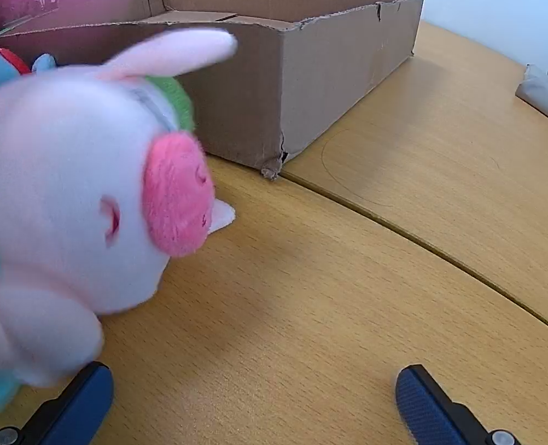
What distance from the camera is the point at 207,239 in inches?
5.90

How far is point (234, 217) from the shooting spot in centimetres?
16.0

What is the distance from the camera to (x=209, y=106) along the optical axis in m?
0.17

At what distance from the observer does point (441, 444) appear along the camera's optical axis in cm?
6.7

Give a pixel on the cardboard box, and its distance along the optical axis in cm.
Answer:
(306, 73), 15.2 cm

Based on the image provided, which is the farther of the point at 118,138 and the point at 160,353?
the point at 160,353

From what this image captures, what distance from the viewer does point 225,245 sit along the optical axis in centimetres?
14.8

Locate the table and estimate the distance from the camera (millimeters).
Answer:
(306, 324), 123 millimeters

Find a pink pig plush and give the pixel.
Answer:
(42, 227)

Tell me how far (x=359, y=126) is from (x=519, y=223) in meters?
0.13

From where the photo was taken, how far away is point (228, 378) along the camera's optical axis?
10.7 cm

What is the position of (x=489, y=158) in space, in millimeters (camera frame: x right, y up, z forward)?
(167, 55, 221)

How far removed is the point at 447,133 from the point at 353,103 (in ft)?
0.26

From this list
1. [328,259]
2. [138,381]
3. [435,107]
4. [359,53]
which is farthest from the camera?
[435,107]

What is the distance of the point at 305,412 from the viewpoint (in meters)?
0.10

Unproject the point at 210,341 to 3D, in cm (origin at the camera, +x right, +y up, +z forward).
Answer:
(-2.3, -4.3, 11.6)

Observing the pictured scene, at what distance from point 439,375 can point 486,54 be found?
2.321ft

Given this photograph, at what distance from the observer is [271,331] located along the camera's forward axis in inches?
4.75

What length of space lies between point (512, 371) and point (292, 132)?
0.510ft
